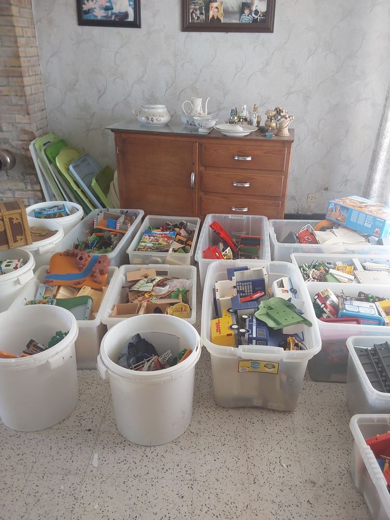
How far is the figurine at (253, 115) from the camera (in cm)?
325.2
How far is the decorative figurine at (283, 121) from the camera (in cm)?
297.0
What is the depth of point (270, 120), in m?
3.164
